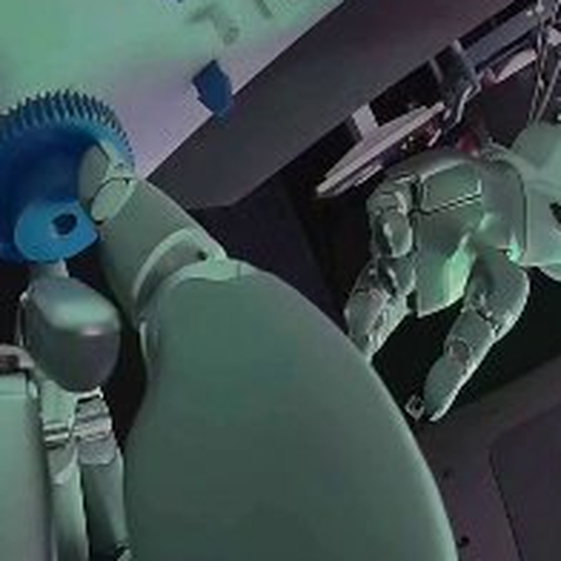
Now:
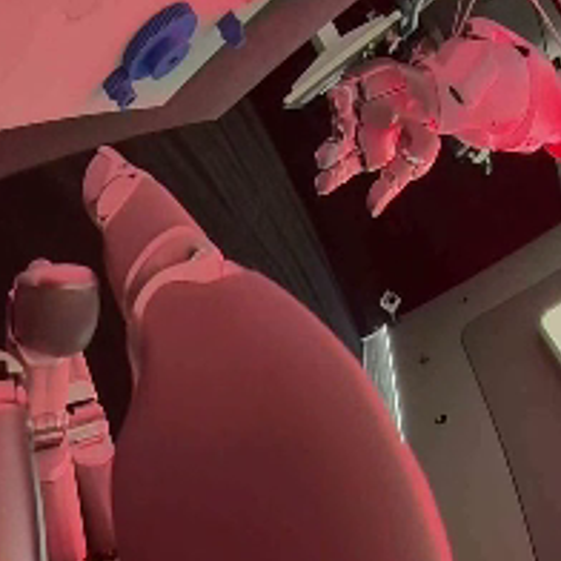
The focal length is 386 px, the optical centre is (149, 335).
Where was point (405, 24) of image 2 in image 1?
[447, 116]
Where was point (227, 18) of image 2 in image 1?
[209, 72]
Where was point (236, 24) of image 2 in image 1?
[223, 84]
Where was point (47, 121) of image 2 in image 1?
out of view
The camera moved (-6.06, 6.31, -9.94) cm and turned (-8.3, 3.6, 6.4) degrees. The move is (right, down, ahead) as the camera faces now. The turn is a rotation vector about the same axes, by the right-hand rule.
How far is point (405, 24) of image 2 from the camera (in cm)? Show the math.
In image 1: (447, 116)
Lens distortion: too large to triangulate
Depth: about 107.6 cm
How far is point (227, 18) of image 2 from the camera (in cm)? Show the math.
In image 1: (209, 72)
Lens distortion: too large to triangulate
Depth: about 28.6 cm
